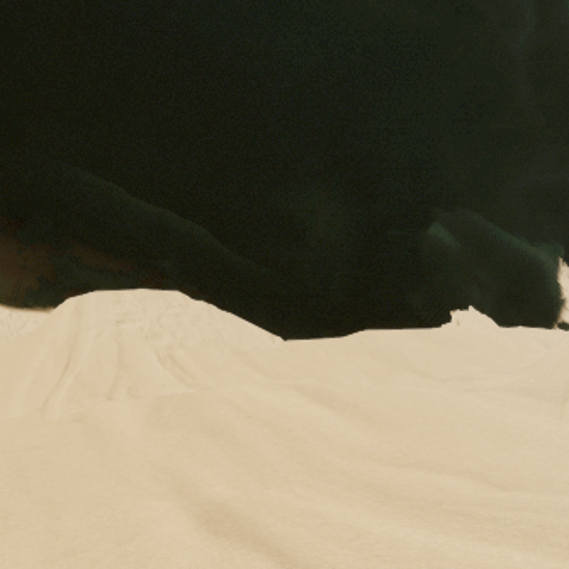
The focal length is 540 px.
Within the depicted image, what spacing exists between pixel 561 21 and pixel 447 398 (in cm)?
4044

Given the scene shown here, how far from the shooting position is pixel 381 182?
3492 cm

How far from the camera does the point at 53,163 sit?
28.8 metres

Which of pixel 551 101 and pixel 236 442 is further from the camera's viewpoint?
pixel 551 101

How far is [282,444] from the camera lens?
4.19m

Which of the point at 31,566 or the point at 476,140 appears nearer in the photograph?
the point at 31,566

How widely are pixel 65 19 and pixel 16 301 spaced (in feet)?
43.1

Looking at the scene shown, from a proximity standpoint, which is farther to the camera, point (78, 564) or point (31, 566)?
point (31, 566)

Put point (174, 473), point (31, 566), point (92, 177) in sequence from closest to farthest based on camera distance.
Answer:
point (31, 566), point (174, 473), point (92, 177)

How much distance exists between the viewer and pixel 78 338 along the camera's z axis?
13.3 m

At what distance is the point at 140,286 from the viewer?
30967 mm

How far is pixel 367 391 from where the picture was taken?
5.28 meters

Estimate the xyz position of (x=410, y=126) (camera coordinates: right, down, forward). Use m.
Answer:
(7.67, -9.41, 34.48)

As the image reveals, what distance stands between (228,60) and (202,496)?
27.5 metres

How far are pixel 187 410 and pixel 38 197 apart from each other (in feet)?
90.1

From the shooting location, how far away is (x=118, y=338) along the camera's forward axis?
1389cm

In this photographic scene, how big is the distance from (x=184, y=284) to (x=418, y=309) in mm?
14017

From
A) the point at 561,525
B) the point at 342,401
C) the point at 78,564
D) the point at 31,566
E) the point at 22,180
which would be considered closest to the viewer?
the point at 561,525

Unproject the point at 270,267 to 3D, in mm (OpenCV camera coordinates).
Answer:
(-772, -794, 31192)

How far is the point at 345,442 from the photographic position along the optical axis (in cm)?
415

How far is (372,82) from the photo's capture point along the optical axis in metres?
32.5

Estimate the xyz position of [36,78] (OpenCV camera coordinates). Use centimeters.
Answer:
(-1110, -901, 2549)

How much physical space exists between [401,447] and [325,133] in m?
29.8
